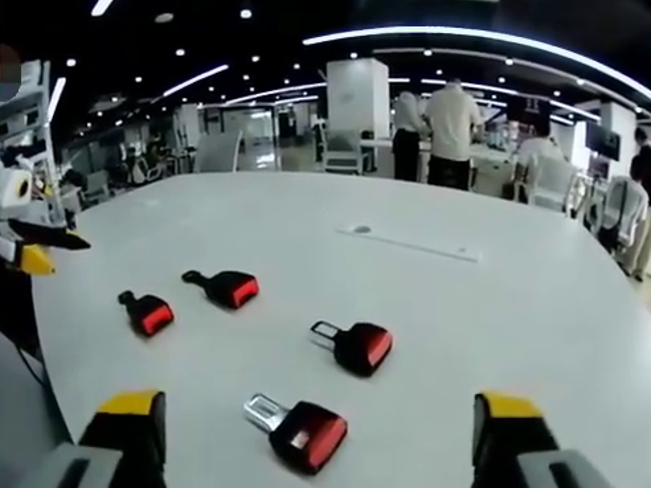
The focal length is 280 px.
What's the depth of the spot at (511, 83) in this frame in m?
4.17
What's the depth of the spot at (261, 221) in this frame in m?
0.68
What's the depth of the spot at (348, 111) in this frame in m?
4.94
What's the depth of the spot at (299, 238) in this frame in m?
0.57
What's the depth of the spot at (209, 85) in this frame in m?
5.77
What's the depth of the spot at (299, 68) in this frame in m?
5.44
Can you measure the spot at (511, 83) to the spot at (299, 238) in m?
6.38
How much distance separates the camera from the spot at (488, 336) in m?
0.29
